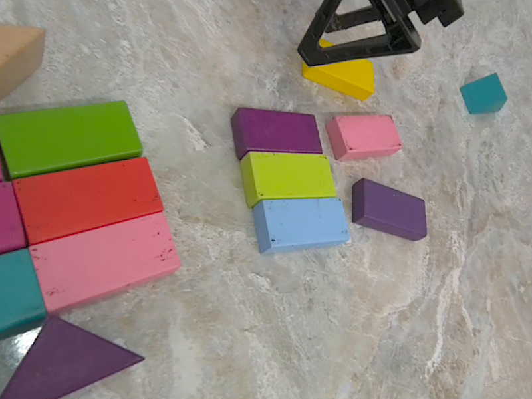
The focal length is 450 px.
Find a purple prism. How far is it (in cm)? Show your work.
Pixel: (54, 370)
Edge pixels: (36, 336), (63, 396)
Size in pixels = √((63 − 36)² + (396 − 336)²) = 66 px
Actual size ≈ 2.4 cm
Distance from the camera = focal length × actual size / size in pixels = 450 × 2.4 / 66 = 16.4 cm
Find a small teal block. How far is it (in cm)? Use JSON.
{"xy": [483, 94], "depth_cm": 45.9}
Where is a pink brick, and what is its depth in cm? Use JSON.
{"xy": [364, 135], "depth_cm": 33.7}
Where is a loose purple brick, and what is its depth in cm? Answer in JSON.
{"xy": [388, 207], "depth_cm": 32.4}
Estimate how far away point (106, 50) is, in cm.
26.2
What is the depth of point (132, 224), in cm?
22.0
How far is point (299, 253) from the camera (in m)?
0.286
